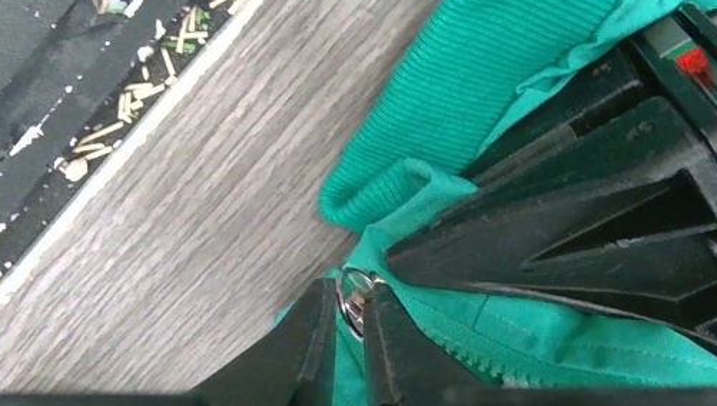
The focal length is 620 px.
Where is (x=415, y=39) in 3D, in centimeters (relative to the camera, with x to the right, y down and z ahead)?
(1.4, -4.0, 15.1)

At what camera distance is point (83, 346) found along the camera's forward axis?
0.589ft

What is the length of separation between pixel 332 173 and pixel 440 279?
4.1cm

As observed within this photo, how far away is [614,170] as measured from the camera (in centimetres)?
13.1

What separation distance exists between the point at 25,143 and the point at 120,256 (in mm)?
39

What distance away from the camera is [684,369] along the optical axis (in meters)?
0.153

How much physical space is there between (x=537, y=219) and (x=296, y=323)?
0.068m

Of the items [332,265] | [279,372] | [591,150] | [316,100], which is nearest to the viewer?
[279,372]

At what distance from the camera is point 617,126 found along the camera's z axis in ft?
0.457

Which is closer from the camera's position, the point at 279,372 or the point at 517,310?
the point at 279,372

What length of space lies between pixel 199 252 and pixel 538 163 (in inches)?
3.73

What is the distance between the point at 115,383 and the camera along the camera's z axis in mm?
188

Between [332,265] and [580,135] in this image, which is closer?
[580,135]

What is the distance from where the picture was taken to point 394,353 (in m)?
0.096

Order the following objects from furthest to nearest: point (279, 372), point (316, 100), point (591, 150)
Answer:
point (316, 100)
point (591, 150)
point (279, 372)

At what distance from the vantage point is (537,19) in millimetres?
147

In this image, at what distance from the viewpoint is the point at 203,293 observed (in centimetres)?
18.1

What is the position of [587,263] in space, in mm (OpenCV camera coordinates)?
(58, 16, 157)

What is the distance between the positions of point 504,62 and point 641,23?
0.035m

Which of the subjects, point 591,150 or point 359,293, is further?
point 359,293

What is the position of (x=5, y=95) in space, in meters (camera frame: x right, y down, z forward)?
(-0.082, -0.025, 0.143)

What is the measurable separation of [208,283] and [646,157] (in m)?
0.120

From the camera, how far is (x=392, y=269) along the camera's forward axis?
0.547 ft
